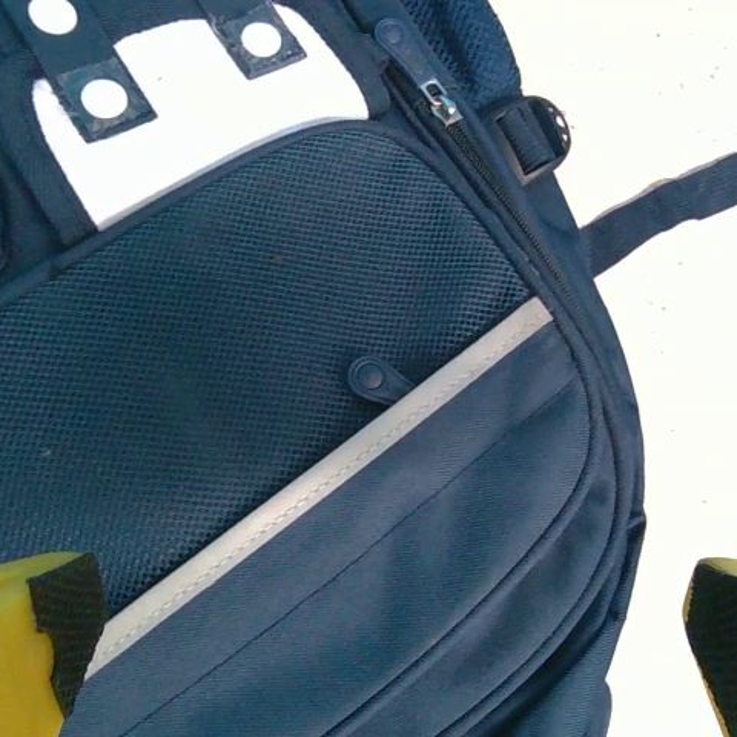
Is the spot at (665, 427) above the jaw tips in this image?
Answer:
Yes.
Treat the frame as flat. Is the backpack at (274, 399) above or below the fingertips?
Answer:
The backpack at (274, 399) appears above the fingertips in the frame.
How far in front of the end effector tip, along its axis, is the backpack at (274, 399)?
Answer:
3.6 inches in the pointing direction.
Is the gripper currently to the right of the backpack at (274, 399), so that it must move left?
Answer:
Yes
